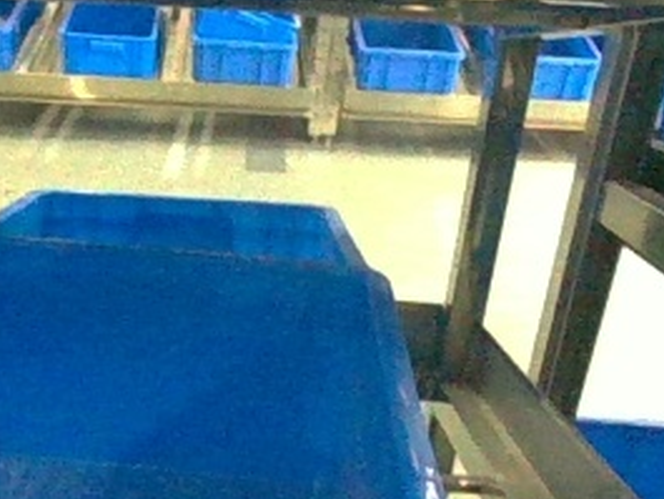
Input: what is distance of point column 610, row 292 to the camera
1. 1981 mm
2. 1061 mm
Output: 2. 1061 mm
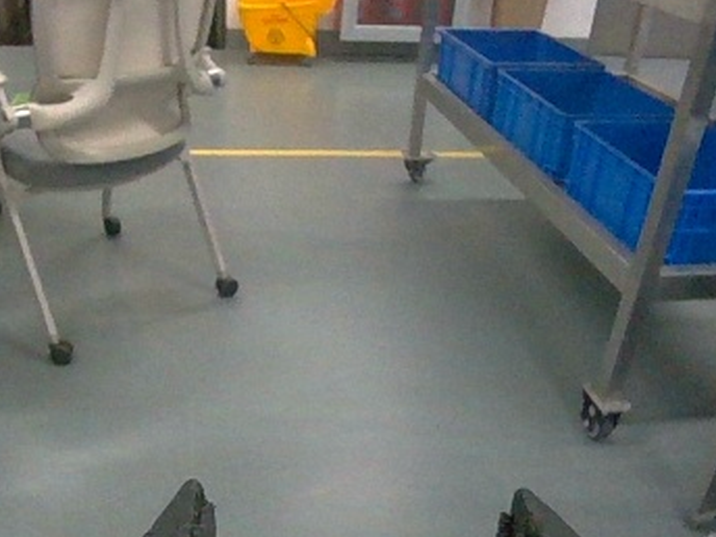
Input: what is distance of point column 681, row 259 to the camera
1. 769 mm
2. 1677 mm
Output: 2. 1677 mm
